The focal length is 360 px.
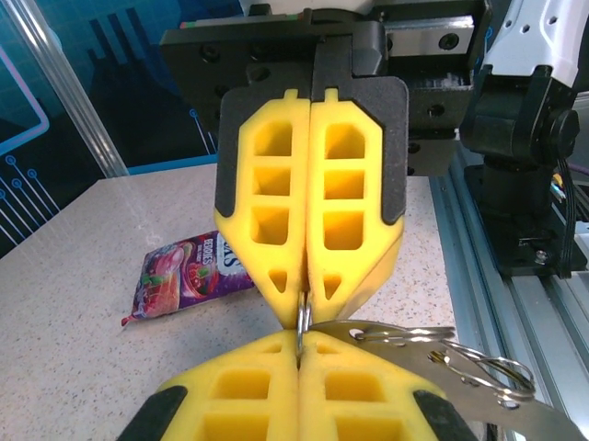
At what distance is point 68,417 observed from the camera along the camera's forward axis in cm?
31.5

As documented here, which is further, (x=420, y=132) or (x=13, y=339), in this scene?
(x=13, y=339)

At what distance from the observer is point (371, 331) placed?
0.093 metres

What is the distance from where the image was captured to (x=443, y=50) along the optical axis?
0.112 meters

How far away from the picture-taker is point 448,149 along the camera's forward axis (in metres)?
0.136

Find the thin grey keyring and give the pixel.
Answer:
[300,319]

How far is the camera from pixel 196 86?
0.121 m

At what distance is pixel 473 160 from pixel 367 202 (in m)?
0.477

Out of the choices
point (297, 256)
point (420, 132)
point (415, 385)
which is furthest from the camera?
point (420, 132)

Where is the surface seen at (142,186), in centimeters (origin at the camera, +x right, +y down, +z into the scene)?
(-30.9, -6.9, 72.5)

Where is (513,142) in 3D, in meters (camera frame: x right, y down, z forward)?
(0.190, -0.067, 0.307)

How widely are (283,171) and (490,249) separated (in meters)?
0.333

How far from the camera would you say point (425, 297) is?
328 millimetres

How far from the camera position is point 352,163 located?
0.093m

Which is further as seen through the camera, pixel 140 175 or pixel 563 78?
pixel 140 175

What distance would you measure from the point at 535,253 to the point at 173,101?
68.9cm

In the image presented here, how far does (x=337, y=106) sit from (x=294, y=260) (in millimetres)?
43

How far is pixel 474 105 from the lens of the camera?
0.329 m
